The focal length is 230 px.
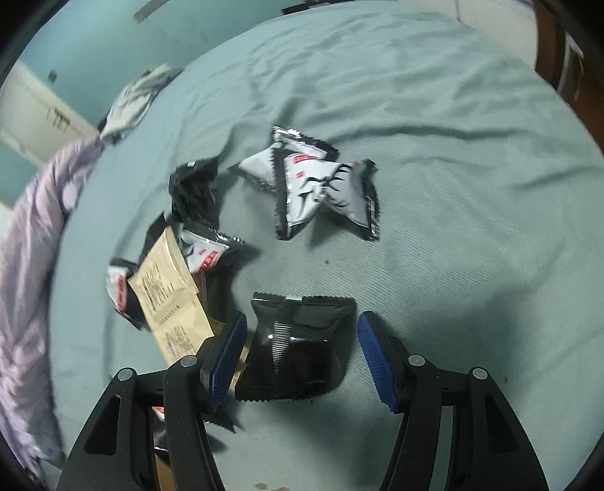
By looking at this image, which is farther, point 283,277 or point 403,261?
point 283,277

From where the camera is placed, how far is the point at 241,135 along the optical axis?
18.2 centimetres

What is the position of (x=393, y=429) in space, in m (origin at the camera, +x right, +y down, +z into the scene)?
(0.050, 0.094, 0.094)

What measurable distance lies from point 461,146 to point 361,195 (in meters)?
0.094

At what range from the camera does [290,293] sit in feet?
0.453

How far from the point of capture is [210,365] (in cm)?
7.2

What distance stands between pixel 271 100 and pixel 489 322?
0.264 meters

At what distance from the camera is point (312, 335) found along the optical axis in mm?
99

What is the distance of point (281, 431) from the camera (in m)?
0.113

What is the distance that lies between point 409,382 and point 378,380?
0.016m

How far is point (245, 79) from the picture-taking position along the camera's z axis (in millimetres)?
255

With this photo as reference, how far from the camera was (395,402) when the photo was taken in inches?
2.42

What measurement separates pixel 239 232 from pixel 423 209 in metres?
0.125

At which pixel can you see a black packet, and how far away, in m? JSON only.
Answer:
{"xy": [298, 348], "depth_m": 0.098}

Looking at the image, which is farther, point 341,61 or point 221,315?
point 341,61

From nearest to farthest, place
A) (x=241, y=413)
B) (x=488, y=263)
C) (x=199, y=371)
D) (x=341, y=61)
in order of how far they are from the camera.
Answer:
(x=199, y=371) < (x=488, y=263) < (x=241, y=413) < (x=341, y=61)

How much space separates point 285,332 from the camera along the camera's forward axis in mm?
100

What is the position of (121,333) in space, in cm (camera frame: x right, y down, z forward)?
(-19.0, 8.1, 18.1)
